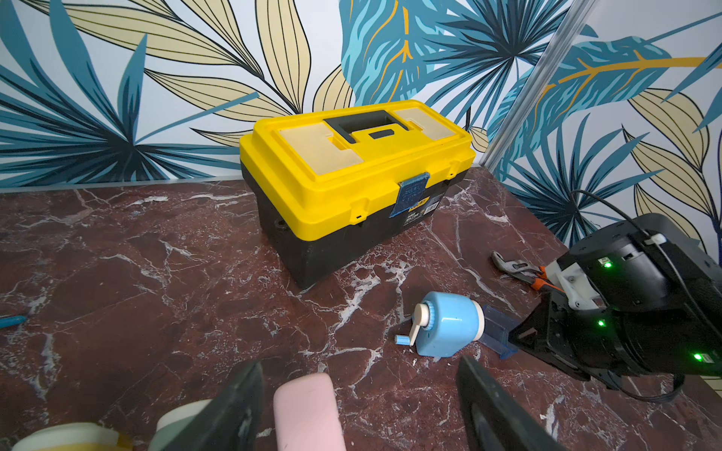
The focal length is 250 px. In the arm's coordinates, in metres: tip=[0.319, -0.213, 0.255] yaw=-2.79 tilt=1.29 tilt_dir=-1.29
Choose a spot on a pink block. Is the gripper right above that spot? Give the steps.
Pink block: pixel (304, 400)
Spot straight below the gripper: (309, 442)
Gap right in the picture ≈ -0.009 m
Gap up in the picture ≈ 0.028 m
Picture right, in the arm's axes = (cos(yaw), sin(yaw)) = (cos(-2.79), sin(-2.79)) = (-0.939, -0.344)
Picture up, in the arm's axes = (-sin(yaw), cos(yaw)) = (0.344, -0.939)
Move = gap right × picture right + gap up × picture up = -0.009 × (-0.939, -0.344) + 0.028 × (0.344, -0.939) = (0.018, -0.023) m
Goal = tip + move = (0.319, -0.213) + (0.018, -0.023) = (0.337, -0.236) m
Distance to move = √(0.018² + (-0.023)²) = 0.029 m
Lined up (within 0.02 m)? 0.029 ≥ 0.02, so no
